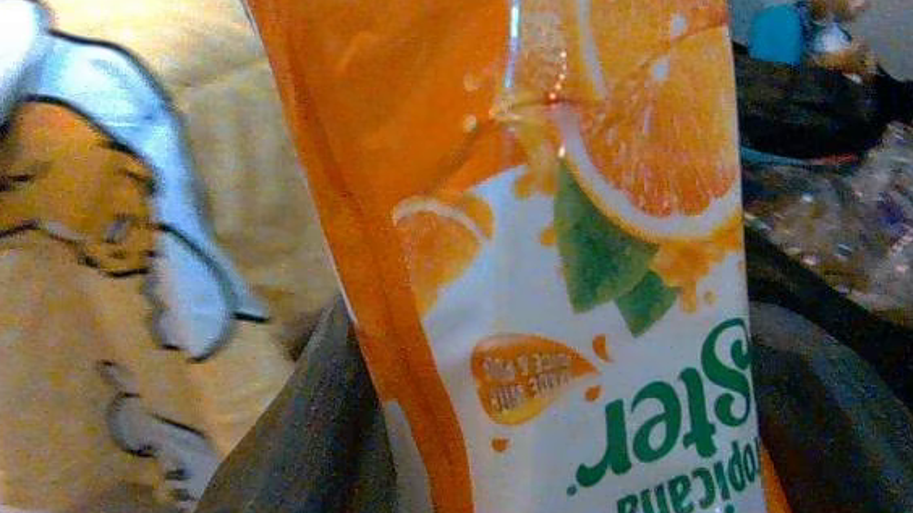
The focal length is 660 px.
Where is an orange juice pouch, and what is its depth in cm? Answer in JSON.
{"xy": [562, 253], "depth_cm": 6.0}
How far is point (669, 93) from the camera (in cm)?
6.3
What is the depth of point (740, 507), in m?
0.066
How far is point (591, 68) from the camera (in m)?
0.060
